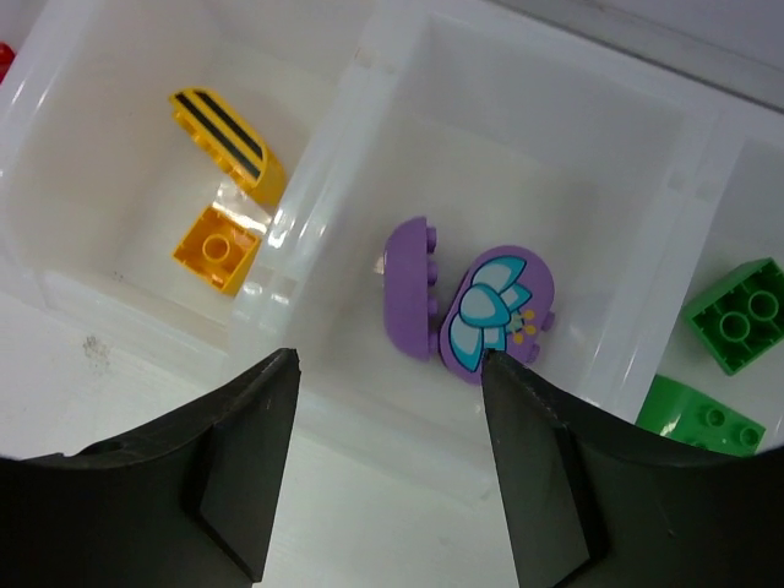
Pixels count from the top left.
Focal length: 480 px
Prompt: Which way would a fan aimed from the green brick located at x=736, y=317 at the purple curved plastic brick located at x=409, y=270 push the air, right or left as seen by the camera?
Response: Left.

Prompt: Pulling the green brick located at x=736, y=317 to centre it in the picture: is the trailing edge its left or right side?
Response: Right.

